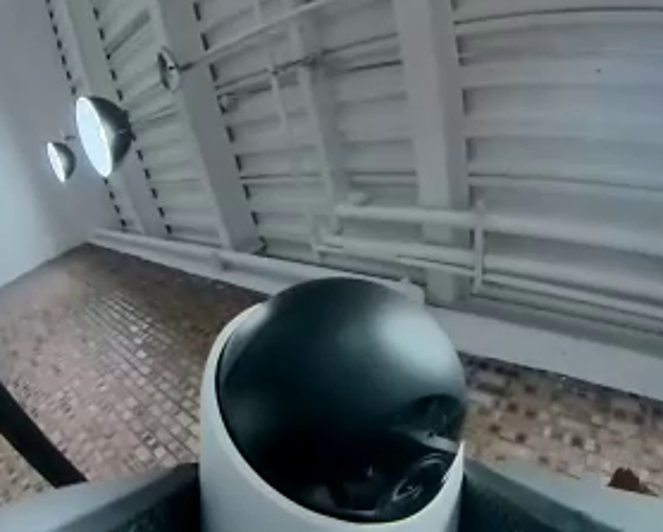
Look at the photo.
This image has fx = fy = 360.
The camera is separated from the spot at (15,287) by 13ft.
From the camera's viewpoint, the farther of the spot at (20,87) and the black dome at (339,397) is the spot at (20,87).
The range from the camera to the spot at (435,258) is 6ft.
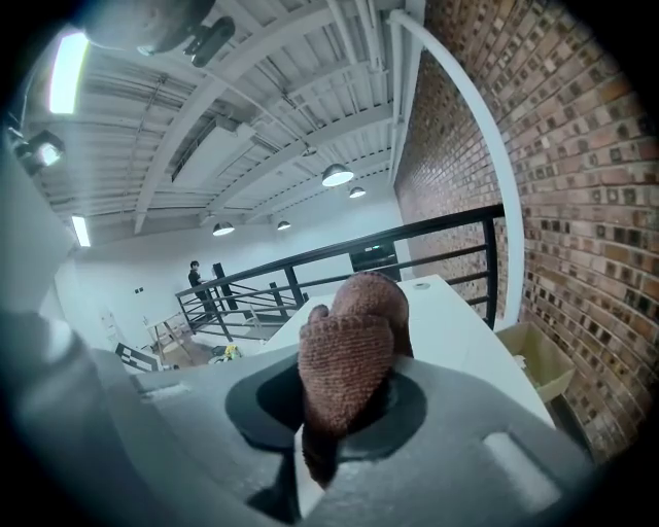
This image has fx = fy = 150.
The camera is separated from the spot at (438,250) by 7ft.
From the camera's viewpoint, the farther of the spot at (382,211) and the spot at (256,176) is the spot at (382,211).
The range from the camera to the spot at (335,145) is 9ft.
